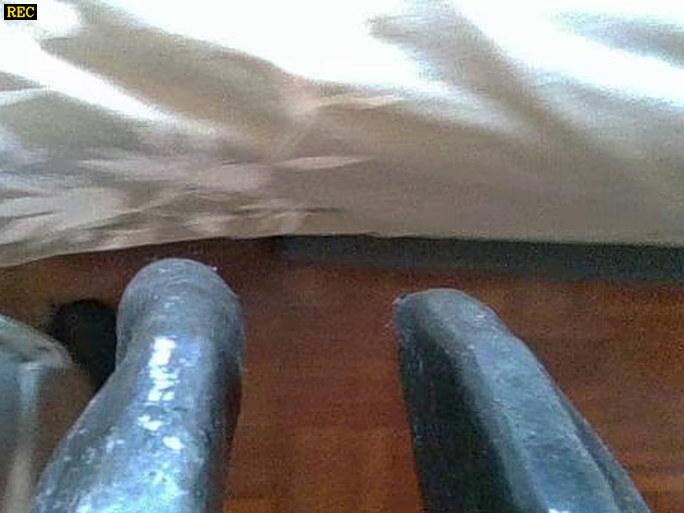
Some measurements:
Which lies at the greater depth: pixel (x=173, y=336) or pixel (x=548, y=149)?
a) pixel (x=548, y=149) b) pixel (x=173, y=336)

a) pixel (x=548, y=149)

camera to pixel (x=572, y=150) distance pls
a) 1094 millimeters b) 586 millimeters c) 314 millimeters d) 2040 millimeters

c) 314 millimeters

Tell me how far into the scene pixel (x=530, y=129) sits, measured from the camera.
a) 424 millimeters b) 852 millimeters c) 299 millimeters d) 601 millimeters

c) 299 millimeters

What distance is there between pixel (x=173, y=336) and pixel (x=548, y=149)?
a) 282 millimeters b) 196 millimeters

a) 282 millimeters

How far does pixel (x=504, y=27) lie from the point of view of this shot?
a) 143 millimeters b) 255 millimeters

b) 255 millimeters

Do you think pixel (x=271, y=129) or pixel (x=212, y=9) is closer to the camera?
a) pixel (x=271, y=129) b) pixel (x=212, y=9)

b) pixel (x=212, y=9)

